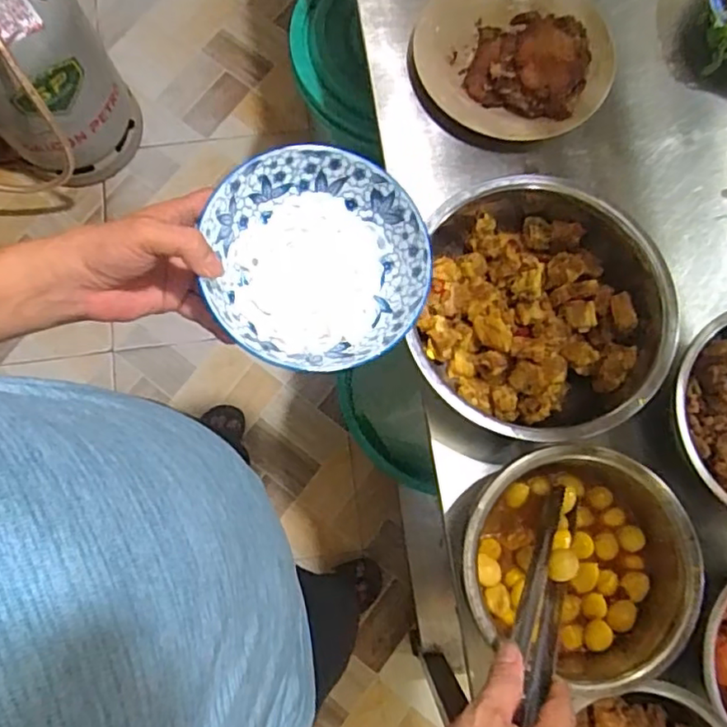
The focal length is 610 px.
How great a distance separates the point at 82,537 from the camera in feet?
0.765

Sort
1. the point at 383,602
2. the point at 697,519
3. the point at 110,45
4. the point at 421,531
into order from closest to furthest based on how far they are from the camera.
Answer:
the point at 697,519
the point at 421,531
the point at 383,602
the point at 110,45

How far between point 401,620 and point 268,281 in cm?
97.5

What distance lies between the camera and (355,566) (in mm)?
1238

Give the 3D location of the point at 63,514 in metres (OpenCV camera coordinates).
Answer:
(-0.114, 0.058, 0.232)

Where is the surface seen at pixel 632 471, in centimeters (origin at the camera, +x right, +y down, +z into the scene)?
(22.4, 9.0, 50.6)

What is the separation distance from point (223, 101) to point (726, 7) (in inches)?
43.58

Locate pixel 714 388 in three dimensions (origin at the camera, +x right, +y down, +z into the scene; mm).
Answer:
(331, 24, 575)

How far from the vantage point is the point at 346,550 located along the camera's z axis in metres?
1.269

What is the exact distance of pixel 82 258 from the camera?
40.2 centimetres

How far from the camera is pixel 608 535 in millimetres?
542

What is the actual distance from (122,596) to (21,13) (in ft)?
3.827

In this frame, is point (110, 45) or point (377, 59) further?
point (110, 45)

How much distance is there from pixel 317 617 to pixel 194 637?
3.000 feet

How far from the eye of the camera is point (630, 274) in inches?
24.02

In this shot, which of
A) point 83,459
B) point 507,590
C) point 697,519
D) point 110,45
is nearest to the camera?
point 83,459

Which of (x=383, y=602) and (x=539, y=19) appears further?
(x=383, y=602)

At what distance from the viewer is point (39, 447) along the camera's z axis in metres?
0.246

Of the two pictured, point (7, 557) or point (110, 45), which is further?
point (110, 45)

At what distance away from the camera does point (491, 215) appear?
24.08 inches

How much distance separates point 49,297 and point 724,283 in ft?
2.073

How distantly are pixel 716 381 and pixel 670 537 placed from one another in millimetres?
164

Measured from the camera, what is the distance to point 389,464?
33.58 inches
